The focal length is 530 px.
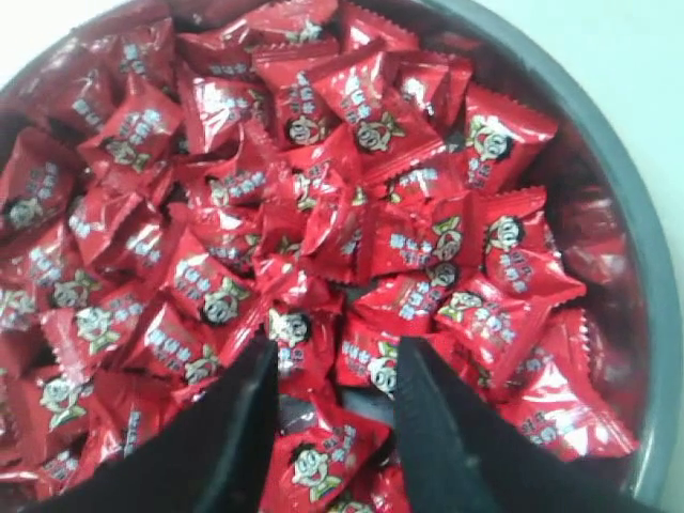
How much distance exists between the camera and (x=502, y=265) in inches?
6.68

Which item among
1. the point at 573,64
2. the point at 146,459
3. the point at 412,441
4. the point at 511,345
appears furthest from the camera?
the point at 573,64

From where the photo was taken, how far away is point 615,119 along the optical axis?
7.57 inches

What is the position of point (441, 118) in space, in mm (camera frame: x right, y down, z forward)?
(34, -39, 176)

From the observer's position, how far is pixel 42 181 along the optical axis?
0.587ft

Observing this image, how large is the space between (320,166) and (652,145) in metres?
0.12

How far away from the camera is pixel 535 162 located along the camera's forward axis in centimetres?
17.0

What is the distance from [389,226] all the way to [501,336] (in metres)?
0.05

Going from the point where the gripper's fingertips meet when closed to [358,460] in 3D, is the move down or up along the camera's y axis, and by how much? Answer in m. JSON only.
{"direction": "down", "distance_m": 0.036}

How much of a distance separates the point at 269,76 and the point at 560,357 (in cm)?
12.7

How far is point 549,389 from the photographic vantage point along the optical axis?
154 mm

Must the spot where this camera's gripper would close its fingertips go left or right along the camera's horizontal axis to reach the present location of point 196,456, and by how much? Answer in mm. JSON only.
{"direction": "left", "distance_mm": 19}

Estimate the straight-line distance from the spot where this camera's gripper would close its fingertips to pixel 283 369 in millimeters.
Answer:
51

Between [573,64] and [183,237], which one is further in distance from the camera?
[573,64]

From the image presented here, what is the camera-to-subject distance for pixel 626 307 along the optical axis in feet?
0.49

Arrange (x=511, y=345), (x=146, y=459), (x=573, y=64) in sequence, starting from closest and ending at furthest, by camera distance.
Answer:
1. (x=146, y=459)
2. (x=511, y=345)
3. (x=573, y=64)

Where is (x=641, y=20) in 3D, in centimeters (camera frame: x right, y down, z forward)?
(11.3, -8.0, 19.8)

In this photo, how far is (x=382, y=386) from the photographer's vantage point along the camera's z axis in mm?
158

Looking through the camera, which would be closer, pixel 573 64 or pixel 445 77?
pixel 445 77

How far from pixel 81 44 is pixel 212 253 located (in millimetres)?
80

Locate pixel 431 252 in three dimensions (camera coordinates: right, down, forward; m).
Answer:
(0.028, 0.006, 0.163)

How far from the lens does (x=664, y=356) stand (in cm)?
13.9

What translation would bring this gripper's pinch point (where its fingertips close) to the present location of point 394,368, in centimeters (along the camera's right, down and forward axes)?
(1.7, 0.9, 3.8)

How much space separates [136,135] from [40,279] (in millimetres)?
57

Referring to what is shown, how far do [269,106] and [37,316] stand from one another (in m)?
0.10

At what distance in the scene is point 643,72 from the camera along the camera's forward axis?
19.5cm
